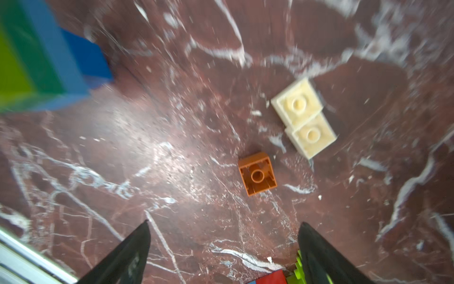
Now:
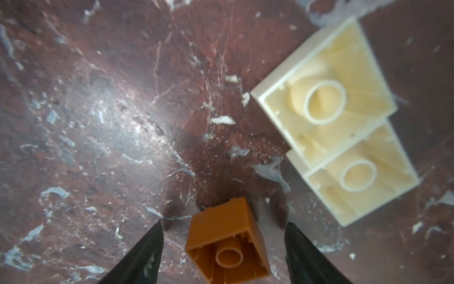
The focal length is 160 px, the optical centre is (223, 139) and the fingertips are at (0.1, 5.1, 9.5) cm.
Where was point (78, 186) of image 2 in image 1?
[178, 143]
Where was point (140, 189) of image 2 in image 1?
[210, 146]
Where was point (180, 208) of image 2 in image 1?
[229, 159]
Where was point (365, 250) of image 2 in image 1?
[326, 193]
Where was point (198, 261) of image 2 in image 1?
[243, 176]
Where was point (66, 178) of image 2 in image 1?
[174, 138]
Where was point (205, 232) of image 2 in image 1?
[248, 160]
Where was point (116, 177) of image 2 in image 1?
[200, 139]
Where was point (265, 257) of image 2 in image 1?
[274, 177]
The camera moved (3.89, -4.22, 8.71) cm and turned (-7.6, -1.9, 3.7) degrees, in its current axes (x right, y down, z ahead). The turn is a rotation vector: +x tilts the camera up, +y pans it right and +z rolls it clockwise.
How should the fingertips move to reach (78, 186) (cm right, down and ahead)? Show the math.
Match in image 1: (178, 143)
Lens distortion: small
With the camera's turn undone = (178, 143) rotated by (7.6, 1.9, -3.7) degrees = (183, 125)
Shift in x = 183 − 78 = 105 px
Pixels from centre = 183 − 223 = -40 px
Depth = (focal length × move right − pixels from centre × move ahead) ÷ shift = (160 × 3.89 − (-40) × 8.71) ÷ 105 = (622.4 − (-348.4)) ÷ 105 = 970.8 ÷ 105 = 9.2 cm
Right of the camera = (x − centre x) × depth ÷ focal length = (78 − 223) × 9.2 ÷ 160 = -8.3 cm
Down from the camera = (y − centre y) × depth ÷ focal length = (186 − 139) × 9.2 ÷ 160 = 2.7 cm
Offset = (right, down, depth) − fingertips = (-8.3, 2.7, 9.2) − (0.1, 5.1, 9.5) = (-8.4, -2.4, -0.3) cm
Would closing now pinch that exact spot? no
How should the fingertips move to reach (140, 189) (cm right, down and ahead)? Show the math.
Match in image 1: (210, 146)
Lens distortion: small
With the camera's turn undone = (210, 146) rotated by (7.6, 1.9, -3.7) degrees = (215, 125)
Shift in x = 215 − 140 = 75 px
Pixels from centre = 215 − 223 = -8 px
Depth = (focal length × move right − pixels from centre × move ahead) ÷ shift = (160 × 3.89 − (-8) × 8.71) ÷ 75 = (622.4 − (-69.68)) ÷ 75 = 692.08 ÷ 75 = 9.2 cm
Right of the camera ≈ -4.8 cm
Down from the camera ≈ 2.7 cm
Offset = (right, down, depth) − fingertips = (-4.8, 2.7, 9.2) − (0.1, 5.1, 9.5) = (-4.9, -2.4, -0.3) cm
Would closing now pinch that exact spot? no
